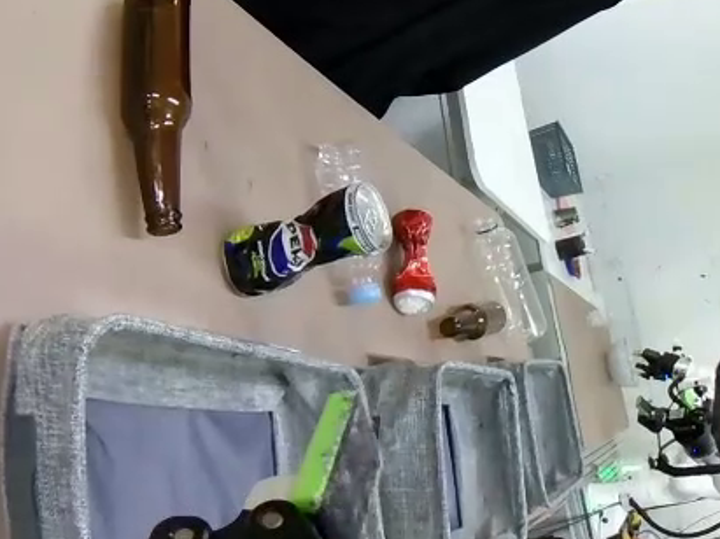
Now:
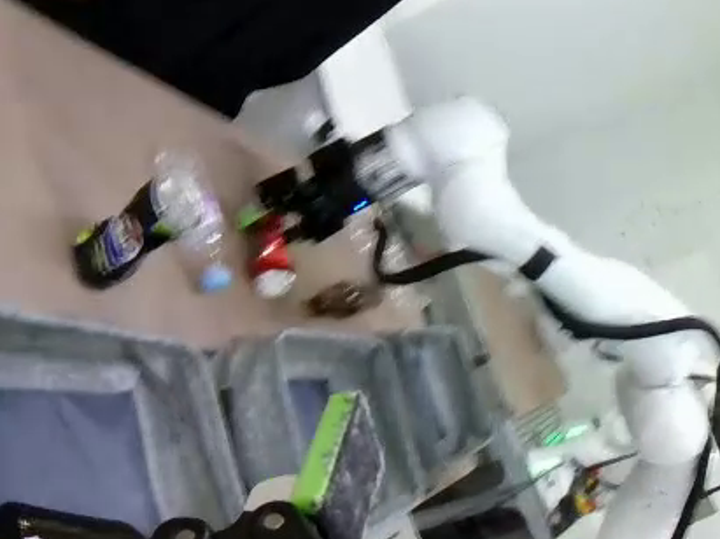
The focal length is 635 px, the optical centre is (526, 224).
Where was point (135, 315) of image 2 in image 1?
[282, 329]
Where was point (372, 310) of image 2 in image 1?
[490, 335]
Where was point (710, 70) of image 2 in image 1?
out of view
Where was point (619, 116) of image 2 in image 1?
[715, 157]
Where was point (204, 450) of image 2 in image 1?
hidden
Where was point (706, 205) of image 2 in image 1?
out of view
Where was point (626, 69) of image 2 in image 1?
out of view
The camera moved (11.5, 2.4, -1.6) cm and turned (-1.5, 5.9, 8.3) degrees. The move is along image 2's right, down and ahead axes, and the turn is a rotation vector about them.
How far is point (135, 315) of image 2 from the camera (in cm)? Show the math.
In image 1: (282, 329)
Lens distortion: too large to triangulate
Estimated depth ≈ 51.2 cm
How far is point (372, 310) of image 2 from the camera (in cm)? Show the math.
In image 1: (490, 335)
Lens distortion: small
Without the rotation = (490, 335) rotated by (1.5, -5.9, -8.3) degrees = (440, 328)
Shift in x = 440 - 372 = 68 px
Pixels from centre = 440 - 526 = -86 px
Depth = (focal length · move right - pixels from centre · move ahead) / shift = (635 · 11.5 - (-86) · (-1.6)) / 68 = (7302.5 - 137.6) / 68 = 7164.9 / 68 = 105.4 cm
